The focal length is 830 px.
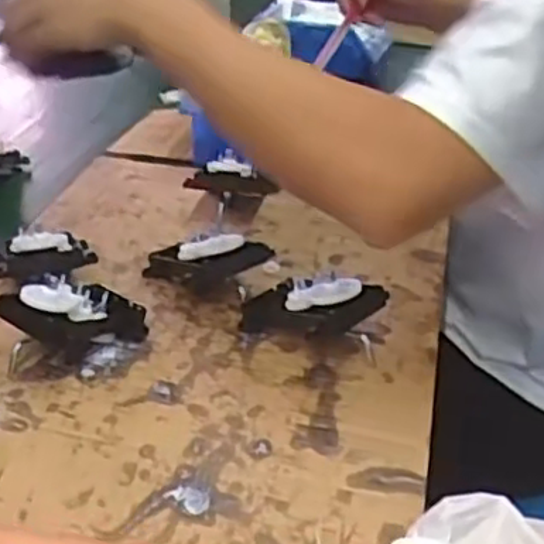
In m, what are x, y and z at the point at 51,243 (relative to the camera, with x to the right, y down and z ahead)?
(-0.184, -0.024, 0.680)

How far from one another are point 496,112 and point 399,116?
6.1 centimetres

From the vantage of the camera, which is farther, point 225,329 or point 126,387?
point 225,329

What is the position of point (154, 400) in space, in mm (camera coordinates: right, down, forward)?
(-83, 91, 583)

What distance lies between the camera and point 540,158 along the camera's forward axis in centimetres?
55.3

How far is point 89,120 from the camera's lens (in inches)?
49.73

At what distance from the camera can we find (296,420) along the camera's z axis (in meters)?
0.570

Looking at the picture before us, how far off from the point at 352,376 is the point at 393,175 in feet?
0.524

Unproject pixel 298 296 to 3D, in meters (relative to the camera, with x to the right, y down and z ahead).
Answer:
(0.020, 0.018, 0.620)

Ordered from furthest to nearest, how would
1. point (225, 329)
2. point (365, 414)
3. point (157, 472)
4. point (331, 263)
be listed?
point (331, 263) > point (225, 329) > point (365, 414) > point (157, 472)

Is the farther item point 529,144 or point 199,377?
point 199,377

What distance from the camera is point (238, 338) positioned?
0.644 meters

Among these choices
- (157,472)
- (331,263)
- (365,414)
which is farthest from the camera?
(331,263)

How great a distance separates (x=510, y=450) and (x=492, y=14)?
0.523m

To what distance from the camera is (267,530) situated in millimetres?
486

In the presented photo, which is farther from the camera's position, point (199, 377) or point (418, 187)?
point (199, 377)

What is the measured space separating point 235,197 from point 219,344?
214 mm

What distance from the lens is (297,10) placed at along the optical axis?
1269 millimetres

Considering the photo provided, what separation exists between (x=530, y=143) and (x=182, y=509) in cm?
32.1

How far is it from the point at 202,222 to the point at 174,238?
49mm

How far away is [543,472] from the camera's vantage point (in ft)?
3.057

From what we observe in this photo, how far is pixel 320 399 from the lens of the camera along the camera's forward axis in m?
0.589

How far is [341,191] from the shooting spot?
54.2 centimetres
